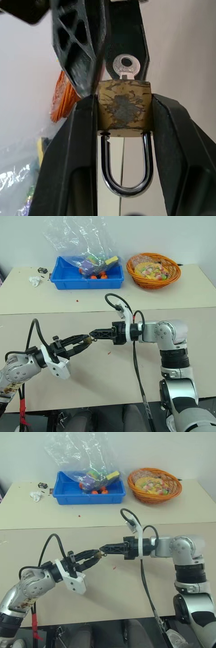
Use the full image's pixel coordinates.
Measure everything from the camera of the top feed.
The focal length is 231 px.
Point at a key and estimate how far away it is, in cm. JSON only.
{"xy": [124, 66], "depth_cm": 11.6}
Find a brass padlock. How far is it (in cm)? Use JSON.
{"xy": [124, 111], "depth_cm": 9.1}
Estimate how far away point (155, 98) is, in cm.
9.3
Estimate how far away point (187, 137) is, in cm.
6.7
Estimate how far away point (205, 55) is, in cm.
22.2
